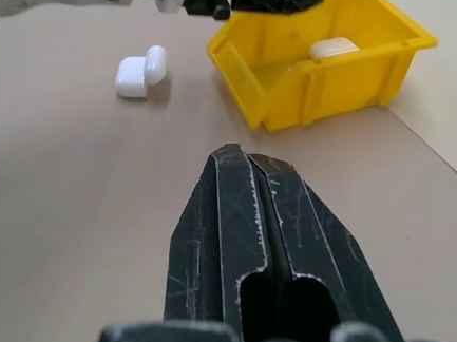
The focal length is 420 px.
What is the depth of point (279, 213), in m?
0.07
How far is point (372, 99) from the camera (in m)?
0.40
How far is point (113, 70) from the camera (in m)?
0.44
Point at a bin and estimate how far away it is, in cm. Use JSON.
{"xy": [282, 88], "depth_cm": 33.3}
